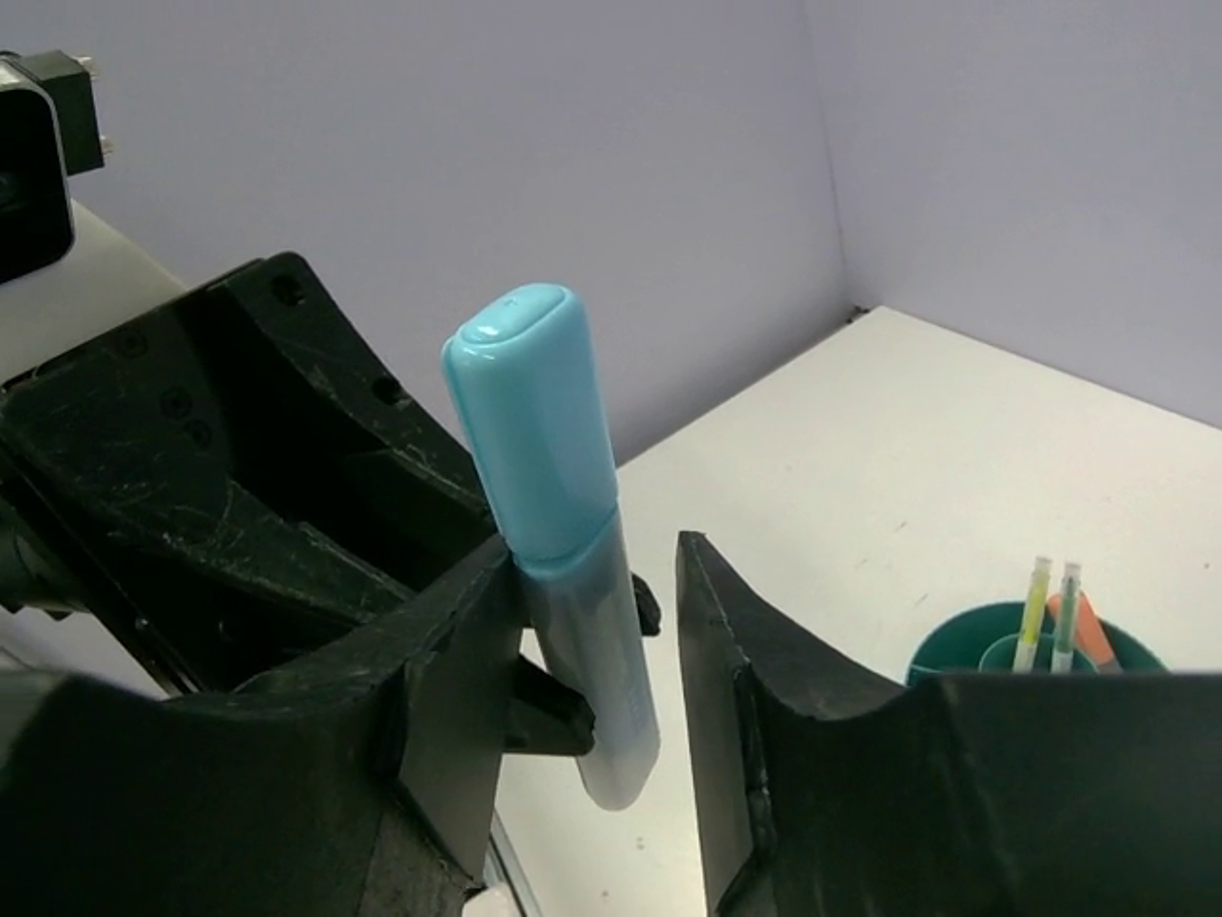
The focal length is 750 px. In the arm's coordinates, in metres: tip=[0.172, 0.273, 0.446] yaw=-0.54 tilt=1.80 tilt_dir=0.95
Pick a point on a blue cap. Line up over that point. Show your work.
Blue cap: at (520, 362)
Going straight down, the gripper lands at: (627, 609)
Error right in the image ≈ 0.007 m (measured parallel to the ground, though from here the point appears left of the landing spot)
Error up in the image ≈ -0.016 m (measured parallel to the ground, though from here the point appears above the landing spot)
Image right, in the arm's axes = (cos(yaw), sin(yaw)) = (cos(-0.54), sin(-0.54)) = (0.858, -0.514)
Image up, in the arm's axes = (-sin(yaw), cos(yaw)) = (0.514, 0.858)
Move = error right × image right + error up × image up = 0.007 × (0.858, -0.514) + (-0.016) × (0.514, 0.858) = (-0.002, -0.017) m
Target = tip + move = (0.172, 0.273) + (-0.002, -0.017) = (0.170, 0.256) m
Length of the move = √((-0.002)² + (-0.017)²) = 0.017 m
Already lined up (within 0.02 m)? 0.017 < 0.02, so yes
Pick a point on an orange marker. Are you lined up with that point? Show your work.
Orange marker: at (1093, 640)
Going straight down, the gripper lands at: (627, 609)
Error right in the image ≈ 0.194 m
Error up in the image ≈ 0.188 m (measured parallel to the ground, though from here the point appears below the landing spot)
Image right, in the arm's axes = (cos(yaw), sin(yaw)) = (cos(-0.54), sin(-0.54)) = (0.858, -0.514)
Image up, in the arm's axes = (-sin(yaw), cos(yaw)) = (0.514, 0.858)
Move = error right × image right + error up × image up = 0.194 × (0.858, -0.514) + 0.188 × (0.514, 0.858) = (0.263, 0.062) m
Target = tip + move = (0.172, 0.273) + (0.263, 0.062) = (0.435, 0.335) m
Length of the move = √(0.263² + 0.062²) = 0.270 m
Lined up (within 0.02 m)? 0.270 ≥ 0.02, so no
